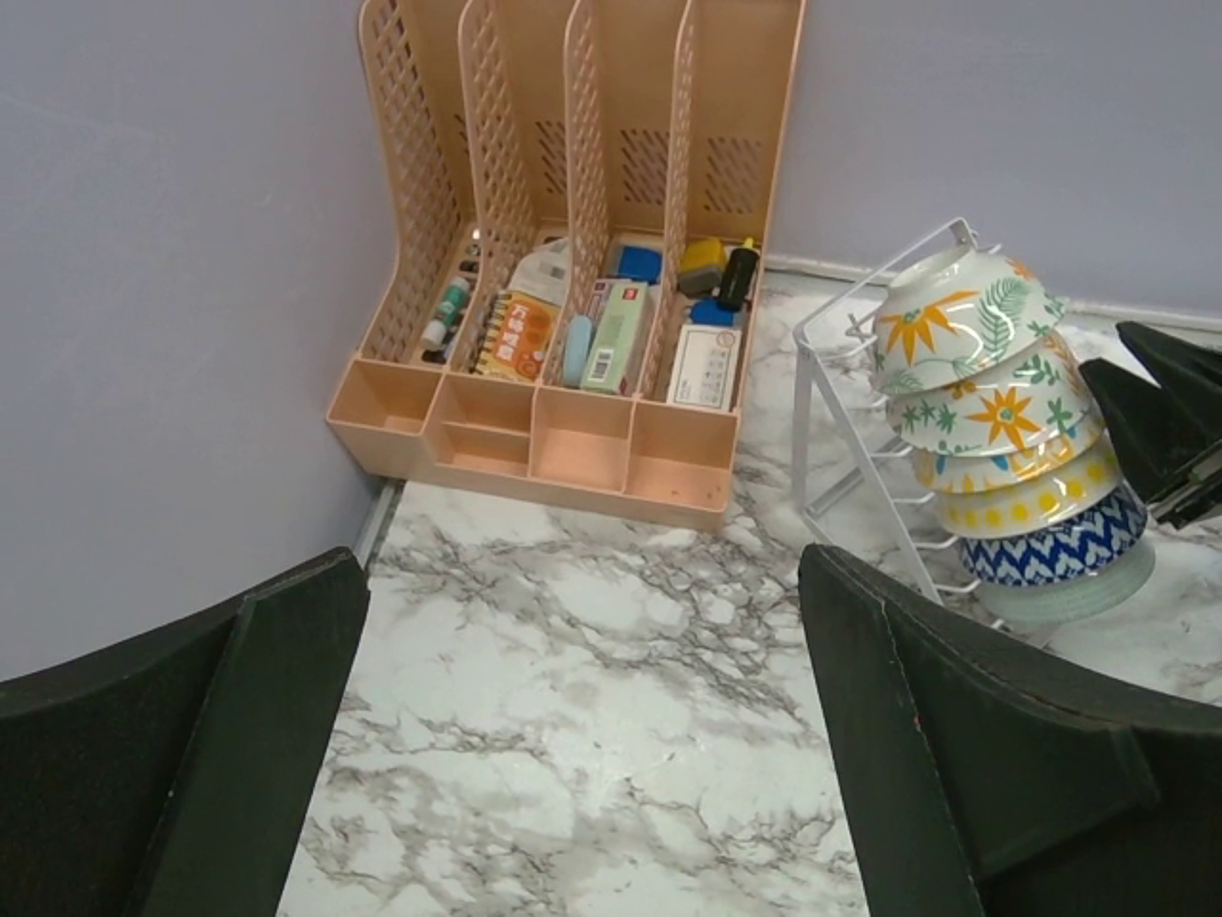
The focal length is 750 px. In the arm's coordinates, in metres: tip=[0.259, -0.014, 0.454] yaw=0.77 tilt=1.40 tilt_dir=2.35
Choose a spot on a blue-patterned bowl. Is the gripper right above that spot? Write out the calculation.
Blue-patterned bowl: at (1079, 545)
Spot straight below the gripper: (643, 805)
Gap right in the picture ≈ 0.272 m
Gap up in the picture ≈ 0.124 m
Picture right, in the arm's axes = (cos(yaw), sin(yaw)) = (cos(0.77), sin(0.77)) = (0.718, 0.696)
Picture up, in the arm's axes = (-sin(yaw), cos(yaw)) = (-0.696, 0.718)
Move = gap right × picture right + gap up × picture up = 0.272 × (0.718, 0.696) + 0.124 × (-0.696, 0.718) = (0.109, 0.278) m
Goal = tip + move = (0.259, -0.014) + (0.109, 0.278) = (0.368, 0.264) m
Length of the move = √(0.109² + 0.278²) = 0.299 m
Lined up (within 0.02 m)? 0.299 ≥ 0.02, so no
